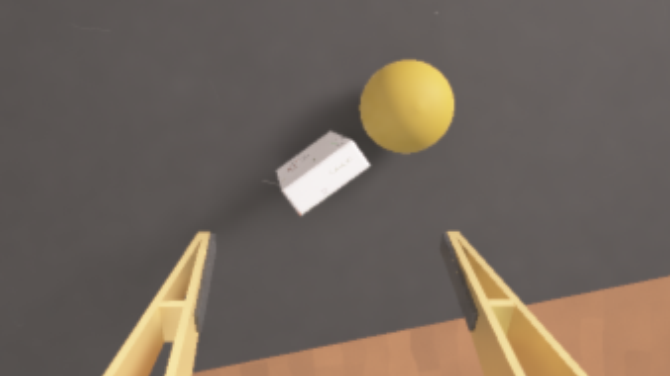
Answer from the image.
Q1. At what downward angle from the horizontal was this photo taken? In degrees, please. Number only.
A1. 78

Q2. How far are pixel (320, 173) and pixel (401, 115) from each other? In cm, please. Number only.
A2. 5

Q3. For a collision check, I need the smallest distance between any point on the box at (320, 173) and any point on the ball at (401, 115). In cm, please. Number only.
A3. 1

